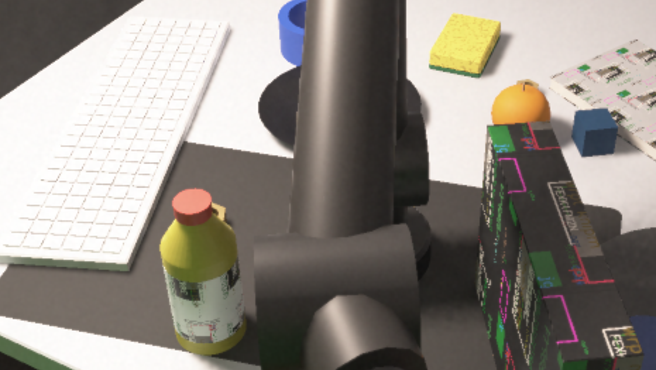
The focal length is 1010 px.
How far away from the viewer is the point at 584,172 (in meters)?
1.05

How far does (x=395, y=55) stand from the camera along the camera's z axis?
2.181ft

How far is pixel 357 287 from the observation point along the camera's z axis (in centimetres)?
56.5

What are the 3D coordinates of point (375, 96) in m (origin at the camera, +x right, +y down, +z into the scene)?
(0.030, -0.055, 0.632)

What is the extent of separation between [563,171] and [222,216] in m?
0.37

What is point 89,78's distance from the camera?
4.001 feet

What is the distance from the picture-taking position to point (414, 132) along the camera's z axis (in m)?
0.86

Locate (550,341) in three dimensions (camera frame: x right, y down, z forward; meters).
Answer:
(0.146, 0.102, 0.655)

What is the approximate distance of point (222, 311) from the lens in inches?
33.79

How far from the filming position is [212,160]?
42.97 inches

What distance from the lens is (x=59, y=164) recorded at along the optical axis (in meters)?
1.07

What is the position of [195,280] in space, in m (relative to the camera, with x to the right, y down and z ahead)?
(-0.106, 0.076, 0.828)

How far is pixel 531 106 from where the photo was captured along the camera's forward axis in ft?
3.47
